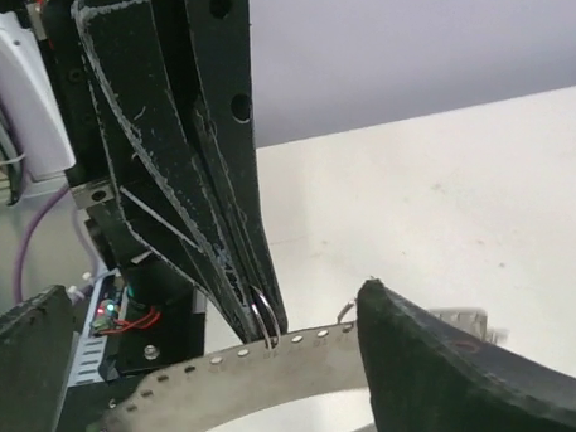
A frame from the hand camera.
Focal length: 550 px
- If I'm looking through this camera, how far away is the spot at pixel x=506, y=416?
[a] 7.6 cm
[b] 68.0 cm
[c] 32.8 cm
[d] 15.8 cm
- [a]
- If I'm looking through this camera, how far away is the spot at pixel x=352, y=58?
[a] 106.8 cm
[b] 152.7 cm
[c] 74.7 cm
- [c]
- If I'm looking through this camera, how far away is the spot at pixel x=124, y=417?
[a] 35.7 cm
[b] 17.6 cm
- [b]
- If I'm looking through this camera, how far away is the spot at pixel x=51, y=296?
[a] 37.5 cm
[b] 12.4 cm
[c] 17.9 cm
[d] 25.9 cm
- [b]
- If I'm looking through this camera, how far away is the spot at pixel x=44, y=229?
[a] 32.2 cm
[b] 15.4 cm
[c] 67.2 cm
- [c]
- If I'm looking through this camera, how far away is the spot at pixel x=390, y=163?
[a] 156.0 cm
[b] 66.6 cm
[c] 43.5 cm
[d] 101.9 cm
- [b]
